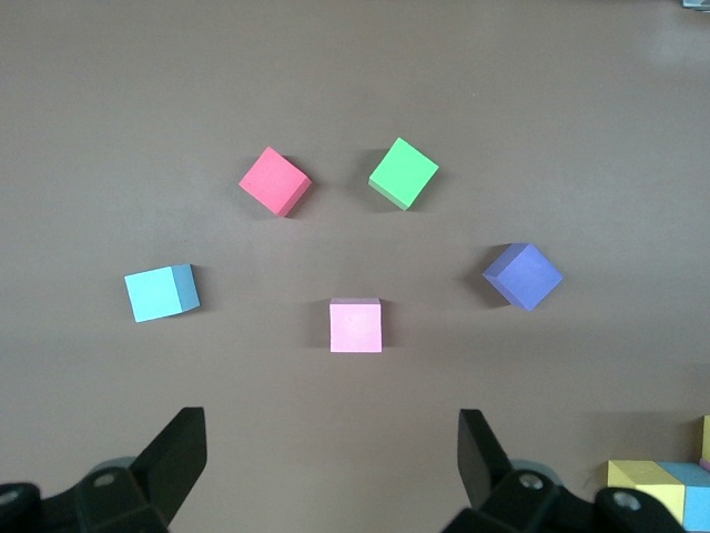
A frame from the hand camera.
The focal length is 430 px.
relative position of the green block at (401, 177) wrt fingertips in gripper coords
Round it. Don't use digits.
Six centimetres right, fourteen centimetres up and thirty-six centimetres forward

Determine whether the pink block at (274, 182) is positioned to the right of the gripper in the frame.
No

The purple block at (524, 277): lateral and vertical shift needed to align the TCP? Round it. Don't use digits.
Twenty-one centimetres right and two centimetres up

I want to know how far the purple block at (524, 277) is from the camera. Round it. Don't use digits.
Fifty-two centimetres

In the picture from the camera on the wrist, what's the up/down difference between the pink block at (274, 182) and the gripper's direction line? Round it. Don't use digits.
Fourteen centimetres up

